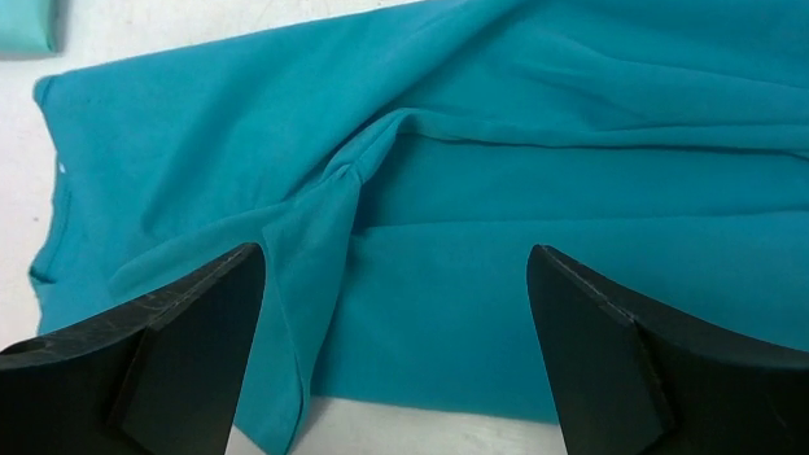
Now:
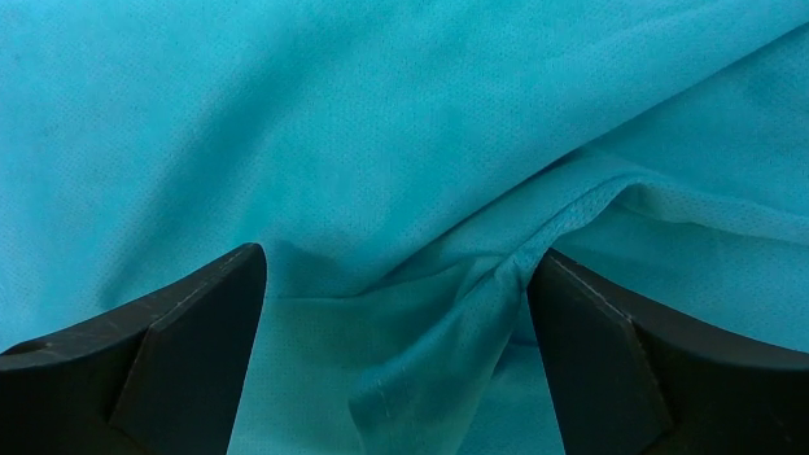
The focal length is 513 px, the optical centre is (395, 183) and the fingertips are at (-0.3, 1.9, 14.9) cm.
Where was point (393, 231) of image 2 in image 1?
[298, 162]
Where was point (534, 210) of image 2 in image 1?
[365, 137]
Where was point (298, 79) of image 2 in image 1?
[250, 91]
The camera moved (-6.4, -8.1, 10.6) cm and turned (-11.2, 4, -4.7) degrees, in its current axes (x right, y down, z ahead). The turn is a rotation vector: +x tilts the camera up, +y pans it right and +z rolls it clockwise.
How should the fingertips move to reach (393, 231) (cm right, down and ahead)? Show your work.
Match in image 1: (298, 162)
Lens distortion: small
With the camera's turn undone = (298, 162) rotated by (11.2, -4, 4.7) degrees = (263, 48)
Shift in y = 48 - 231 = -183 px
Pixels from centre = 48 - 183 = -135 px
Depth = (focal length · move down - pixels from centre · move ahead) / shift = (513 · (-8.1) - (-135) · 10.6) / (-183) = (-4155.3 - (-1431)) / (-183) = -2724.3 / (-183) = 14.9 cm
Right of the camera = (x - centre x) · depth / focal length = (393 - 395) · 14.9 / 513 = -0.1 cm
Down from the camera = (y - centre y) · depth / focal length = (231 - 183) · 14.9 / 513 = 1.4 cm
Offset = (right, down, depth) - fingertips = (-0.1, 1.4, 14.9) - (-0.3, 1.9, 14.9) = (0.2, -0.5, 0.0) cm
Would the fingertips close on that exact spot? yes
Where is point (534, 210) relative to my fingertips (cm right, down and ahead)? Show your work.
Match in image 1: (365, 137)
Lens distortion: small
With the camera's turn undone = (365, 137) rotated by (11.2, -4, 4.7) degrees = (335, 28)
Shift in x = 335 - 534 = -199 px
Pixels from centre = 335 - 395 = -60 px
Depth = (focal length · move right - pixels from centre · move ahead) / shift = (513 · (-6.4) - (-60) · 10.6) / (-199) = (-3283.2 - (-636)) / (-199) = -2647.2 / (-199) = 13.3 cm
Right of the camera = (x - centre x) · depth / focal length = (534 - 395) · 13.3 / 513 = 3.6 cm
Down from the camera = (y - centre y) · depth / focal length = (210 - 183) · 13.3 / 513 = 0.7 cm
Offset = (right, down, depth) - fingertips = (3.6, 0.7, 13.3) - (-0.3, 1.9, 14.9) = (3.9, -1.2, -1.6) cm
Would the fingertips close on that exact spot? no
